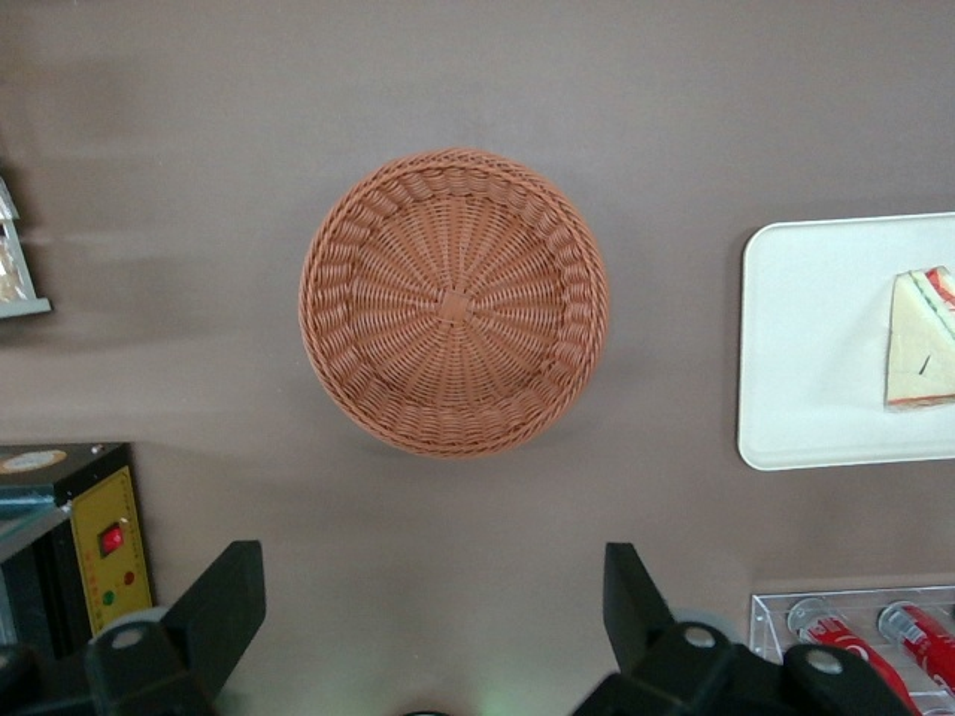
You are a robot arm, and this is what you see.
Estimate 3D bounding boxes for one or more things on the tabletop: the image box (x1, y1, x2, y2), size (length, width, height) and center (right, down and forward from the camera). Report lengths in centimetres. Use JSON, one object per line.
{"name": "round wicker basket", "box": [298, 149, 609, 458], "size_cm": [28.2, 28.1, 6.0], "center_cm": [-2.2, -4.9, 57.4]}

